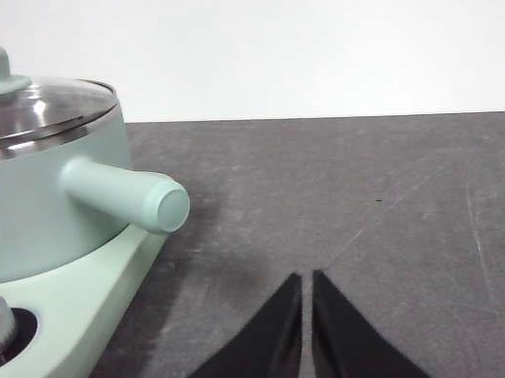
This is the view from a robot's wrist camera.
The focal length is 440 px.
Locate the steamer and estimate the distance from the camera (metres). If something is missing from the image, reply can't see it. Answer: x=41, y=202, 0.27 m
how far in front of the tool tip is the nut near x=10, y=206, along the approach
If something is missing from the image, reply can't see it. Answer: can't see it
